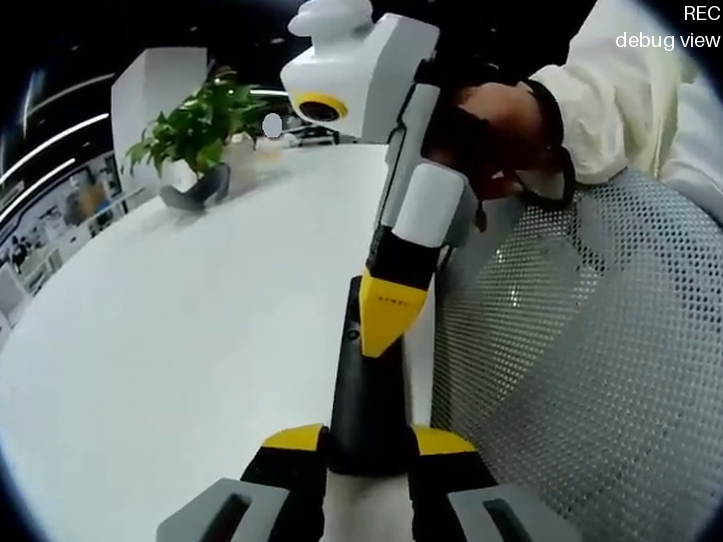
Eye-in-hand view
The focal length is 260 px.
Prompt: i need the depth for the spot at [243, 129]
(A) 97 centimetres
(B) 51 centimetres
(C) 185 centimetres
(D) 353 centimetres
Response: (B)

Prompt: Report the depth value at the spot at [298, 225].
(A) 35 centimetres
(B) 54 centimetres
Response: (A)

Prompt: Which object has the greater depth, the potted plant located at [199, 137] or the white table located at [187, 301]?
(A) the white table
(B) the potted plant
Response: (B)

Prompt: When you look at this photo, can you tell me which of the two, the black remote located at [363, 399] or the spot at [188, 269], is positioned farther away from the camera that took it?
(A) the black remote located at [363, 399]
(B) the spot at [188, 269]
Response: (B)

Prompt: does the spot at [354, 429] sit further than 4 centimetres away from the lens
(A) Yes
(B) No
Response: (A)

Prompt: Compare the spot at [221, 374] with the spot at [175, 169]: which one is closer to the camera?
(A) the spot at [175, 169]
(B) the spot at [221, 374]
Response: (B)

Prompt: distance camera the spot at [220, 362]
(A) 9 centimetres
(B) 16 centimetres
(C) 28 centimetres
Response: (B)

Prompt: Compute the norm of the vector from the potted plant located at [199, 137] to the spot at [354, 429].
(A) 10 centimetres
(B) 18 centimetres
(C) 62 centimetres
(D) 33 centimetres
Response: (C)

